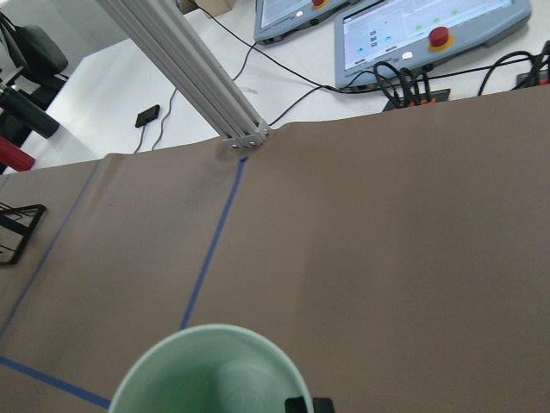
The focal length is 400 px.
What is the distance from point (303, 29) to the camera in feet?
2.60

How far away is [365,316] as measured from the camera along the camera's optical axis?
0.34 m

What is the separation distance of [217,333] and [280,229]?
0.730 feet

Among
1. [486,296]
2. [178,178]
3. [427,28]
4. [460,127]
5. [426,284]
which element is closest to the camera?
[486,296]

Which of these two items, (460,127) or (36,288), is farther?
(36,288)

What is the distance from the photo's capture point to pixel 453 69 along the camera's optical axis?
22.36 inches

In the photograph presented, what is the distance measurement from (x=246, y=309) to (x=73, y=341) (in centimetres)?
20.0

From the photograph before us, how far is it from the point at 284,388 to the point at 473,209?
25.0 centimetres

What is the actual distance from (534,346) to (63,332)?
17.77 inches

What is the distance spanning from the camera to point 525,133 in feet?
1.26

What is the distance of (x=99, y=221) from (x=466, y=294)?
43.5 centimetres

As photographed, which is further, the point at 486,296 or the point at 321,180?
the point at 321,180

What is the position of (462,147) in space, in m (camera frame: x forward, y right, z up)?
(0.400, 0.189, 0.059)

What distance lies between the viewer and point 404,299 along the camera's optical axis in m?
0.34

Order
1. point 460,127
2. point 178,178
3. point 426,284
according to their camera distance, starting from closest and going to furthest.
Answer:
point 426,284
point 460,127
point 178,178

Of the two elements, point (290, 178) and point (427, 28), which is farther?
point (427, 28)

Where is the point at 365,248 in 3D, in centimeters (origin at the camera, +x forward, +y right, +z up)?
(37.6, 8.6, -4.0)

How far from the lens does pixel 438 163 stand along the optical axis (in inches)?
15.73

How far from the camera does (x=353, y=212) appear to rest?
0.40 m

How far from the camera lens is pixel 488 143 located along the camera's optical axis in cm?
39.2

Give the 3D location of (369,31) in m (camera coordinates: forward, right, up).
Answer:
(0.691, 0.164, 0.305)

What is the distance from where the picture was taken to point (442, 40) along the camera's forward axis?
587 mm

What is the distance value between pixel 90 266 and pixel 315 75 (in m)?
0.48
